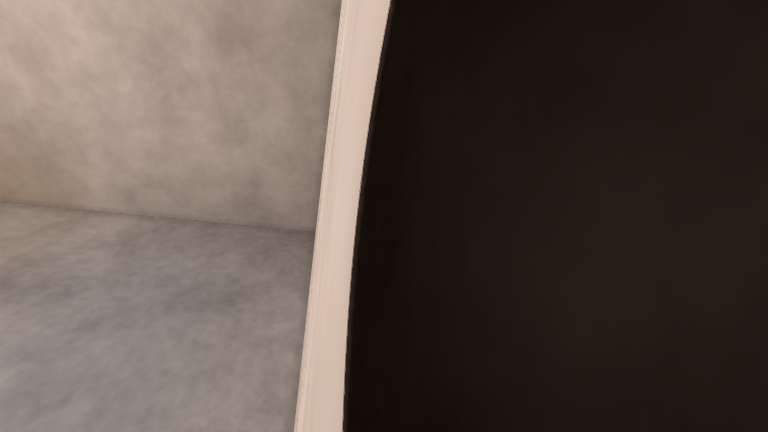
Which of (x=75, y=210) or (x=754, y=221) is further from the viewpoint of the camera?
(x=75, y=210)

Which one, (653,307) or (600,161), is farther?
(600,161)

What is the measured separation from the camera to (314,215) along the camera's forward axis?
204.5 centimetres

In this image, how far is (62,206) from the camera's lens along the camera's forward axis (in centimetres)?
177.1

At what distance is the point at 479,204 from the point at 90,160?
2.306 m

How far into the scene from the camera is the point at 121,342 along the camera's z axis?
1137mm

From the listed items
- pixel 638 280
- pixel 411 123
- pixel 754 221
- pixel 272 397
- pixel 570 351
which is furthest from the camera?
pixel 272 397

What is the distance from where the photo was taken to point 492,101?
190 mm

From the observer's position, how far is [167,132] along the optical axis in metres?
1.662

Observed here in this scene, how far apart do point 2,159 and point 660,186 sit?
2.673m

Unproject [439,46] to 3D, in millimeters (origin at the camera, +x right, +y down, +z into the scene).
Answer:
(57, -173, 299)

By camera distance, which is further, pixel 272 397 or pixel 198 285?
pixel 198 285

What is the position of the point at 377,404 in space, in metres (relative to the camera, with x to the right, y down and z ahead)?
(-0.008, 0.244, 0.379)

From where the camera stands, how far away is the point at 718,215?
3.04 inches

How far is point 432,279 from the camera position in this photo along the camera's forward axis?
0.253 meters

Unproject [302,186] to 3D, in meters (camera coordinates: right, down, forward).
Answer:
(-0.538, -0.195, 1.931)

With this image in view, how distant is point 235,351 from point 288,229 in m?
0.985

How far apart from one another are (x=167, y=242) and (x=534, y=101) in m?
2.048

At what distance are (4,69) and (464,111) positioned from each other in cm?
234.3

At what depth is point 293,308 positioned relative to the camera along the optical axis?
4.772ft

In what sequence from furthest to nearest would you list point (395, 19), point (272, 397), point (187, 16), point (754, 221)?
point (187, 16) → point (272, 397) → point (395, 19) → point (754, 221)

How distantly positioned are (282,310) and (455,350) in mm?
1393

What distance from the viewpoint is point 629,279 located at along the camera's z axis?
3.82 inches
